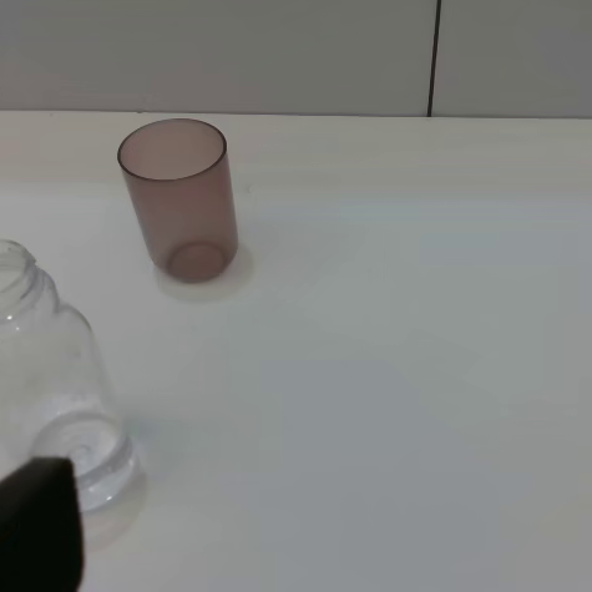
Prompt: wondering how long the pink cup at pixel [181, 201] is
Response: Estimated 4 inches.

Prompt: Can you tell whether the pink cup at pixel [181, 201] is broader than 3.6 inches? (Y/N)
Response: N

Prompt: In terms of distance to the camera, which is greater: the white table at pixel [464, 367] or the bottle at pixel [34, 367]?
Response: I'd go with the white table.

